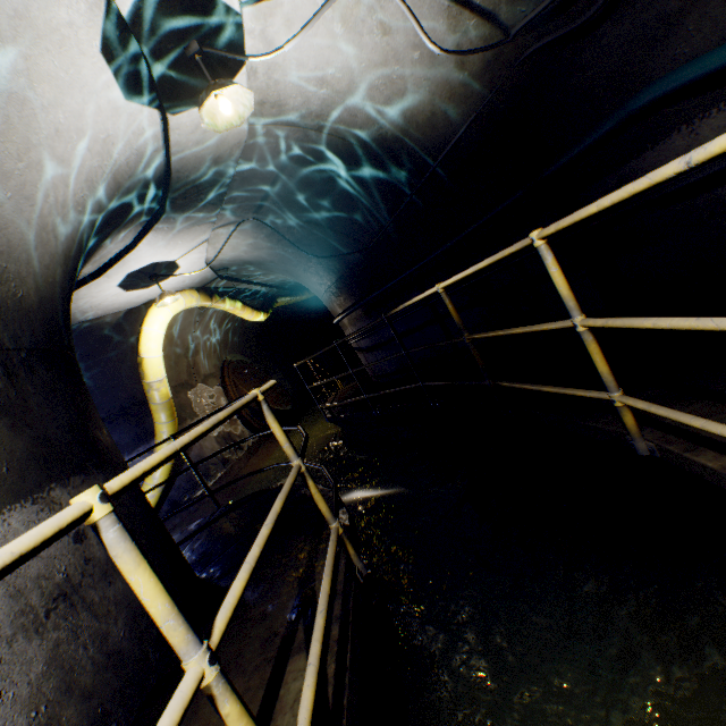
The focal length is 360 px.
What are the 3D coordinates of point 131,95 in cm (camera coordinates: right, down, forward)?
(-187, -216, 293)

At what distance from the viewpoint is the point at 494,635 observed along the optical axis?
2459 mm

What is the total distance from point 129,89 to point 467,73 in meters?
2.78

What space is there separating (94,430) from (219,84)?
2.77m

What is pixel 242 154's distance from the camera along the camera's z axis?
4523 millimetres

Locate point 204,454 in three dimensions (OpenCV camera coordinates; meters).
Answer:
(-3.96, 2.28, 9.08)

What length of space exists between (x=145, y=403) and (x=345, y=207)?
639cm

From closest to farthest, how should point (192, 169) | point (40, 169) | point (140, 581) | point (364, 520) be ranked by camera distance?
point (140, 581)
point (40, 169)
point (192, 169)
point (364, 520)

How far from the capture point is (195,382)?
10023 millimetres

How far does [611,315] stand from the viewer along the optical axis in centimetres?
349

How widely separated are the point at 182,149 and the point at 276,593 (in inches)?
164

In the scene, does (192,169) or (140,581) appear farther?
(192,169)

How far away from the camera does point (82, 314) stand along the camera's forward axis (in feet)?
20.2

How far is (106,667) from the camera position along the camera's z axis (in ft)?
6.62

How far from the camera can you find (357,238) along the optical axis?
5.90m

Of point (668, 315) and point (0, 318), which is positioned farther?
point (668, 315)

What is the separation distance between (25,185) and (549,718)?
14.8ft

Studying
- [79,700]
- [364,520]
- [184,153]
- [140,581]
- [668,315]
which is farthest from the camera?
[364,520]

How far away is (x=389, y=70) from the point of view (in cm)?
340

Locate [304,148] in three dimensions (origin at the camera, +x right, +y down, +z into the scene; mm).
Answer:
(-736, -2706, 4570)

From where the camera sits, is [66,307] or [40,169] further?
[66,307]

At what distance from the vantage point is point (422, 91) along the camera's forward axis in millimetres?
3480

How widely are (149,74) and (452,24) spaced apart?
7.98 feet
